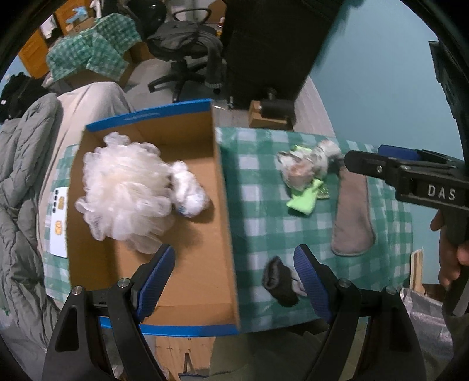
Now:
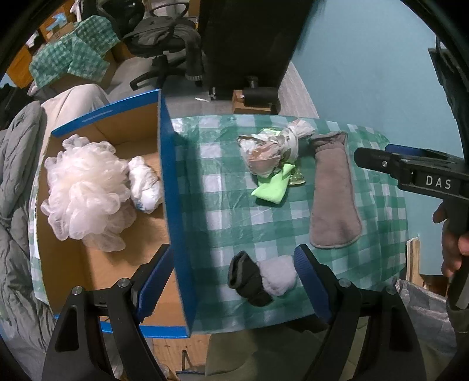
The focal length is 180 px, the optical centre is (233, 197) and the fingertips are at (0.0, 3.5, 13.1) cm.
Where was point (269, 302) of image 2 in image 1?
[295, 303]
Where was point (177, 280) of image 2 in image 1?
[227, 281]
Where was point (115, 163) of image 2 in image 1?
[162, 166]
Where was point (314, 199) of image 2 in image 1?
[338, 212]
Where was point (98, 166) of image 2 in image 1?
[146, 168]
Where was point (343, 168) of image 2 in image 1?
[363, 186]
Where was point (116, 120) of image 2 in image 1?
[161, 123]
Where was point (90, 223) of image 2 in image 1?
[135, 224]
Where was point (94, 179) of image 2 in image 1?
[143, 181]
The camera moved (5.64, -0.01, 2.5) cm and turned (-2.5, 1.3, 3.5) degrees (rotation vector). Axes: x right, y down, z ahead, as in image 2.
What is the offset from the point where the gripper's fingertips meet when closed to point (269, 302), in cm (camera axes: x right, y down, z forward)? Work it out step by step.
Match in image 1: (295, 303)
Lens distortion: too large to triangulate
Depth ≈ 24.1 cm
Right of the camera ≈ 5.6 cm
Down from the camera ≈ 16.3 cm
From the fingertips = (right, down, depth) − fingertips = (5.6, 16.3, 24.1) − (0.0, 3.5, 13.1) = (5.6, 12.8, 11.0) cm
Would closing now pinch that exact spot? no
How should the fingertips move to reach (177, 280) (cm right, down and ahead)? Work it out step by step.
Match in image 1: (227, 281)
Lens distortion: too large to triangulate
Depth ≈ 15.5 cm
Right of the camera ≈ -5.4 cm
Down from the camera ≈ 8.0 cm
From the fingertips = (right, down, depth) − fingertips = (-5.4, 8.0, 15.5) − (0.0, 3.5, 13.1) = (-5.4, 4.5, 2.4) cm
Would closing now pinch that exact spot? no
